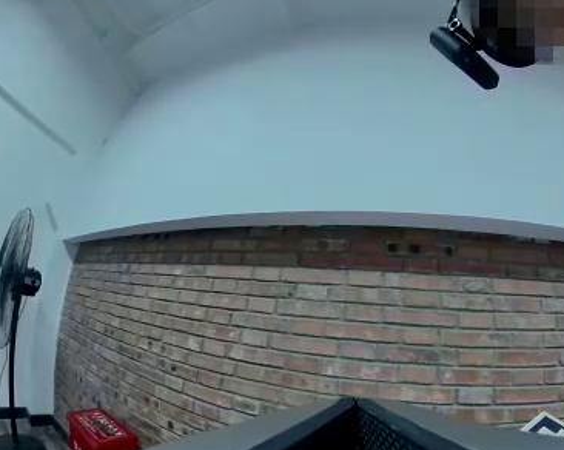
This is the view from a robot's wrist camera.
Point to the brick wall.
column 379, row 327
